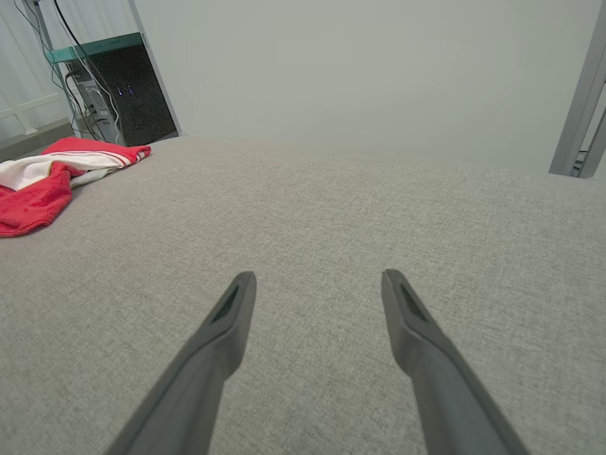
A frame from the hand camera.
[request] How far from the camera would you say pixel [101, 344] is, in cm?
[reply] approximately 17.4 centimetres
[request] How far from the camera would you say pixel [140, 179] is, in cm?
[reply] approximately 37.3 centimetres
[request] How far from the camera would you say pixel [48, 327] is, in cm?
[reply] approximately 19.4 centimetres
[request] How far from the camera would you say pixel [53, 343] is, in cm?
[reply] approximately 18.2 centimetres
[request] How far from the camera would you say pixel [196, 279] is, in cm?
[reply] approximately 20.3 centimetres
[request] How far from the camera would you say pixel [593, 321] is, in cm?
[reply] approximately 13.5 centimetres
